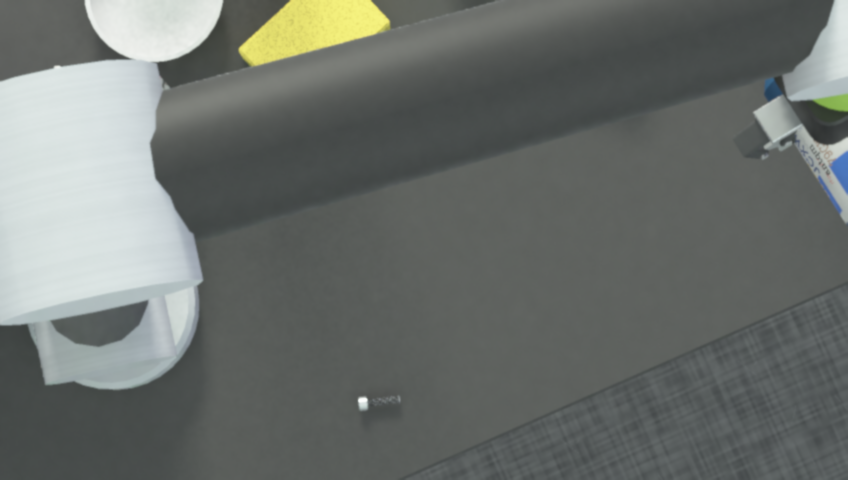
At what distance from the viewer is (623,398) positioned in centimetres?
236.8

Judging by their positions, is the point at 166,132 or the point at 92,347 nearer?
the point at 166,132

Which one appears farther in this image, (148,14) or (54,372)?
(148,14)

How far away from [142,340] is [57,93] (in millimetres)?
585

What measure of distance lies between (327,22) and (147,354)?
26.8 cm

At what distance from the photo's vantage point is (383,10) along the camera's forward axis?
174.2 cm

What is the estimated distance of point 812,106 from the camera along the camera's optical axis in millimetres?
1310

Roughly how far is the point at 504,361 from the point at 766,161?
22.6 cm

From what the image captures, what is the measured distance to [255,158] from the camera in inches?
41.54

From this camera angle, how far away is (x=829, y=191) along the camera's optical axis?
1.41m

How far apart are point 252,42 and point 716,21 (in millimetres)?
641

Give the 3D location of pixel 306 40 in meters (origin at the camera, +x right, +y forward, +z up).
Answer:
(-0.079, 1.707, 0.135)

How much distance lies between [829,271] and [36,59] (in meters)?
0.56

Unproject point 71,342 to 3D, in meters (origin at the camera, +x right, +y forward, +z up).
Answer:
(-0.222, 1.592, -0.064)

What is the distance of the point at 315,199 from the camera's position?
1.08m

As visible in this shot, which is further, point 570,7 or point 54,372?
point 54,372

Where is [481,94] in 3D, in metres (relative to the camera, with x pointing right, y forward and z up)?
(0.025, 1.084, 0.062)

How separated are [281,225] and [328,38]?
0.435 feet

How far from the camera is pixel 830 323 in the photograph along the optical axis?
2.37 m

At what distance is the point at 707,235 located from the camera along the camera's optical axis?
5.668ft

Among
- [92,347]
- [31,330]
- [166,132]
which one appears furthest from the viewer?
[31,330]

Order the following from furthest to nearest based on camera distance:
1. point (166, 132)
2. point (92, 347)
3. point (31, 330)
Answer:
point (31, 330) > point (92, 347) > point (166, 132)

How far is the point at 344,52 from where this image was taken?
1.08 metres
